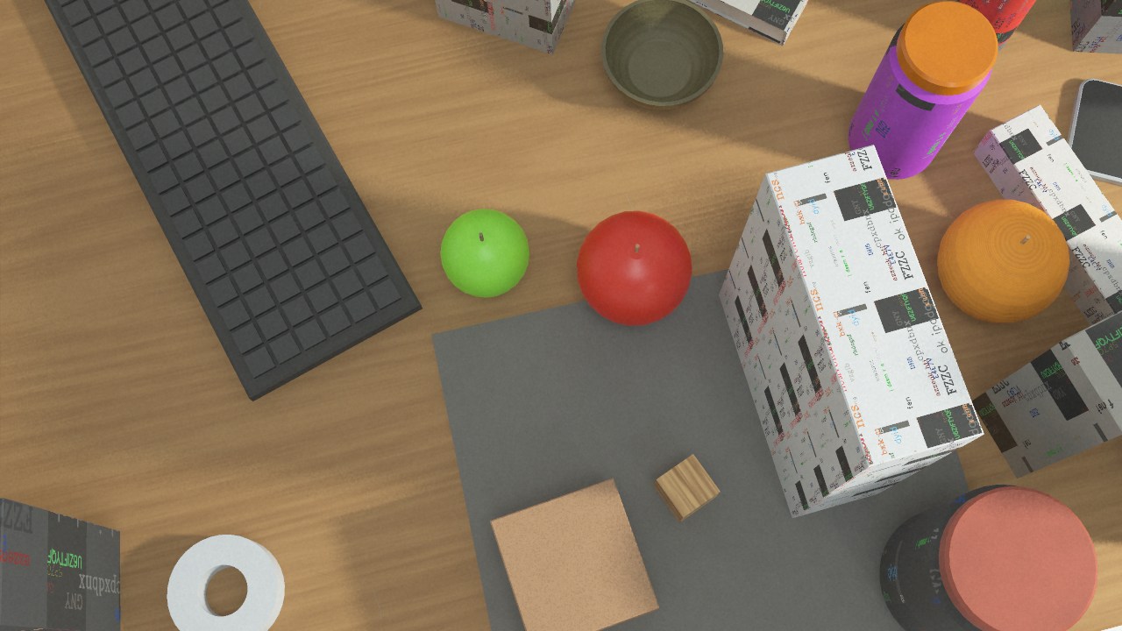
what depth is the block at [686, 488] at
[centimetres] Round it.
77 cm
What's the depth of the jar at [924, 86] in this frame in centimetres? Round it.
73 cm
From the camera, how far is the keyboard at [238, 180] in centimetres? Round it.
85 cm
Of pixel [1099, 408] and pixel [862, 124], is the latter farther from the camera? Answer yes or no.
Yes
